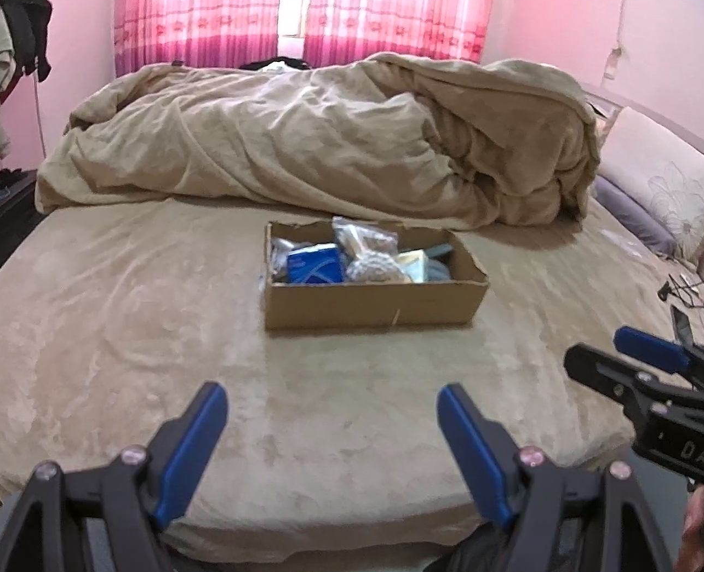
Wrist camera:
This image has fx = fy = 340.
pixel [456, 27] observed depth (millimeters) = 2168
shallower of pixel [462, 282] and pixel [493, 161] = pixel [462, 282]
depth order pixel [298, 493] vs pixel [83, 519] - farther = pixel [298, 493]
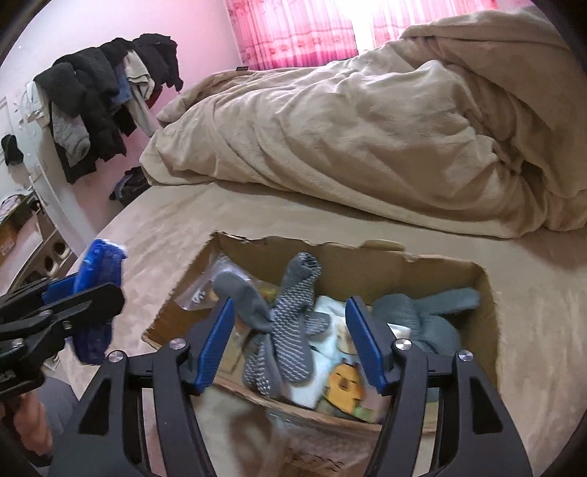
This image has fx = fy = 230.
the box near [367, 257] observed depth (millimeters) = 169
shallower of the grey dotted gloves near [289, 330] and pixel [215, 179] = grey dotted gloves near [289, 330]
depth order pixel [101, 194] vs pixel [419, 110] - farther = pixel [101, 194]
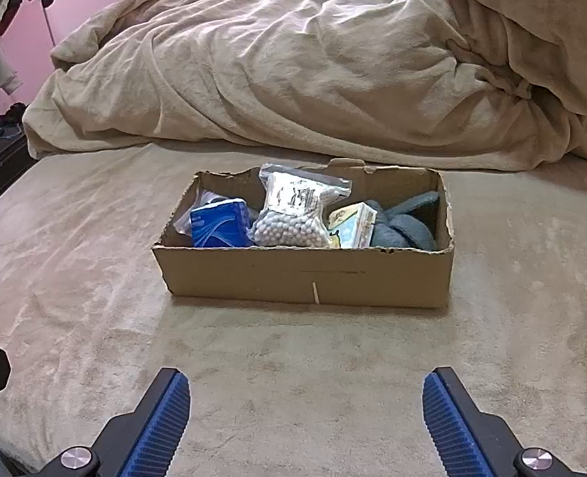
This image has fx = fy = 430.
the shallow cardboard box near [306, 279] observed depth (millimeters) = 346
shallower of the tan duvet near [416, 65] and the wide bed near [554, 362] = wide bed
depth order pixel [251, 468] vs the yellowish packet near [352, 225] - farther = yellowish packet near [352, 225]
